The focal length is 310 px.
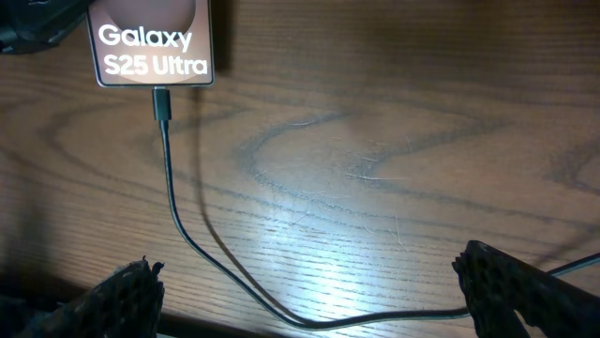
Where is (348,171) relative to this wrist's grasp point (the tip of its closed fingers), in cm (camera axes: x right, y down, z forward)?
(4.1, -3.2, 14.7)

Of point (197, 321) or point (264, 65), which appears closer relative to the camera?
point (264, 65)

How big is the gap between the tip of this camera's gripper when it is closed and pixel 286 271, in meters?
0.177

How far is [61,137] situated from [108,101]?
0.067 meters

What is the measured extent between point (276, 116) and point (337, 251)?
121 mm

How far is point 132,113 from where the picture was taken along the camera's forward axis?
0.908 ft

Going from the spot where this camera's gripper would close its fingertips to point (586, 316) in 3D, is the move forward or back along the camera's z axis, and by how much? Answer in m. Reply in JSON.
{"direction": "back", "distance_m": 0.040}

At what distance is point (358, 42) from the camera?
0.751ft

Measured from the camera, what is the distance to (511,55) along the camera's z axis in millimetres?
209

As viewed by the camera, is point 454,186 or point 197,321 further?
point 197,321

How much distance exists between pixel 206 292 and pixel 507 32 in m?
0.320

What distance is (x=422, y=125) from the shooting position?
0.741 ft

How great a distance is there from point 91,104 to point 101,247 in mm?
141

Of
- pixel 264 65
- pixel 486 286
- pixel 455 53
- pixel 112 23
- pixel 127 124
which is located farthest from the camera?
pixel 127 124

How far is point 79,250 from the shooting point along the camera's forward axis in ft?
1.015

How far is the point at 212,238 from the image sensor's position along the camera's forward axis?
0.275 m

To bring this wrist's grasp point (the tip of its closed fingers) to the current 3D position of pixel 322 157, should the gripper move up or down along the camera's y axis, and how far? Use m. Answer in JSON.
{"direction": "up", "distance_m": 0.043}

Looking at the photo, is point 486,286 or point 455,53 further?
point 455,53

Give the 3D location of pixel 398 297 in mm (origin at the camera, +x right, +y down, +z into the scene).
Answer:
(82, 104, 244)

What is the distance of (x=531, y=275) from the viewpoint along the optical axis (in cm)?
6.9

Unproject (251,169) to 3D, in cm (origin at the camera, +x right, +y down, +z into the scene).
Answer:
(-3.9, 0.1, 25.9)

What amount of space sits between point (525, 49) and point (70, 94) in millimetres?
382

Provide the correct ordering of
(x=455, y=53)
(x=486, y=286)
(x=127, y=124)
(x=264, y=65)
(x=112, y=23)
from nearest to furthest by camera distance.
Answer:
(x=486, y=286), (x=112, y=23), (x=455, y=53), (x=264, y=65), (x=127, y=124)

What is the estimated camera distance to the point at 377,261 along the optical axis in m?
0.245

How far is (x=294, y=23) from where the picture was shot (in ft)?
0.778

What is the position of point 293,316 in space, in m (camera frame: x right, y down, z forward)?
(-0.003, 0.131, 0.267)

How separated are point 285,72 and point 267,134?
5.2cm
